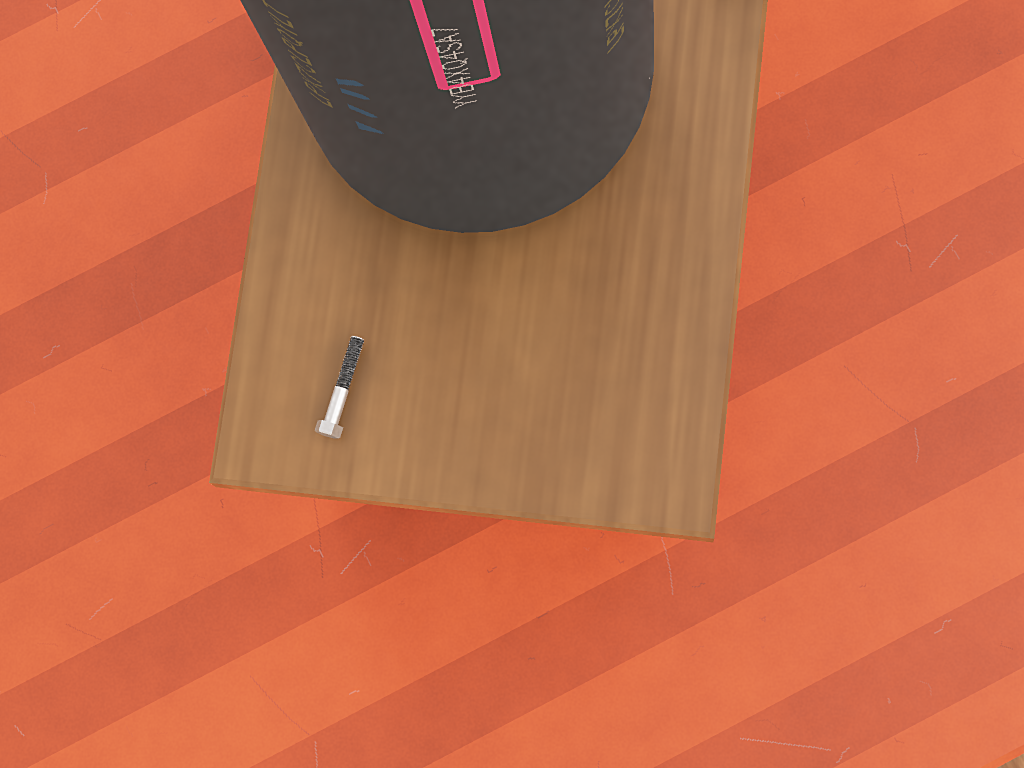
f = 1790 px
Which is further off, the bolt at (340, 391) or the spot at (140, 746)? Tell me briefly. -> The spot at (140, 746).
Could you estimate how far the spot at (343, 173) is from the camera? Tell me briefly. -> That's 35.5 centimeters.
What's the range from the camera to the spot at (118, 354)? Tell me briefly. -> 47.3 centimeters or so.
Looking at this photo, is the spot at (289, 184) farther from the camera than the spot at (10, 252)? Answer yes or no. -> No
What's the depth to the spot at (585, 262)? Tell me briefly. -> Approximately 36.2 centimeters.
Estimate depth: the spot at (228, 379). Tell me briefly. -> Close to 36.2 centimeters.
